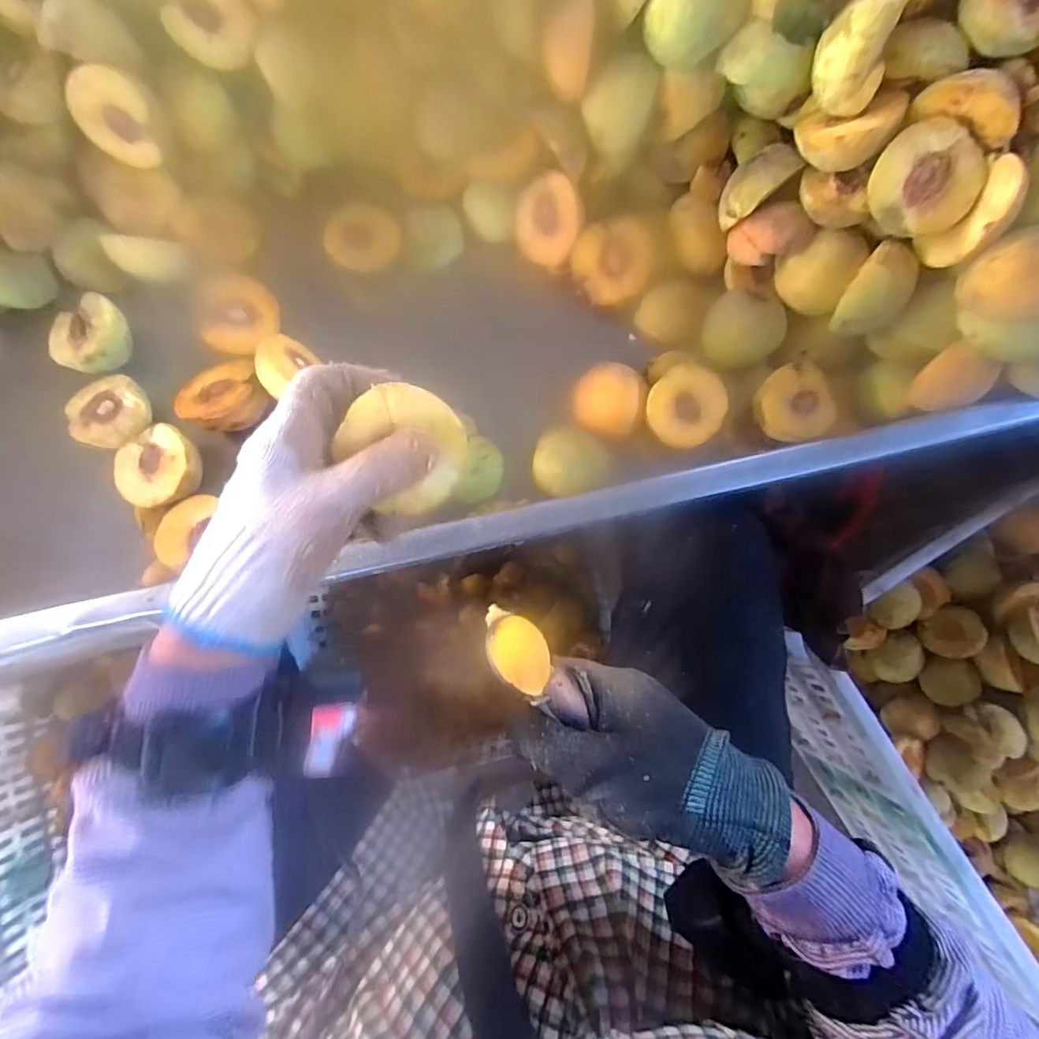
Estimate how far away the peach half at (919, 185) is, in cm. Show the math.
Opposite edges: (927, 118), (926, 237)
Physical size ≈ 7.6 cm
Size in the image = √((927 − 926)² + (237 − 118)²) = 119 px
Focal length ≈ 520 px
Depth = focal length × physical size ÷ size in the image = 520 × 7.6 ÷ 119 = 33.2 cm
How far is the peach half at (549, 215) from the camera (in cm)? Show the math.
Opposite edges: (549, 171), (549, 271)
Physical size ≈ 8.3 cm
Size in the image = 271 − 171 = 100 px
Depth = focal length × physical size ÷ size in the image = 520 × 8.3 ÷ 100 = 43.2 cm
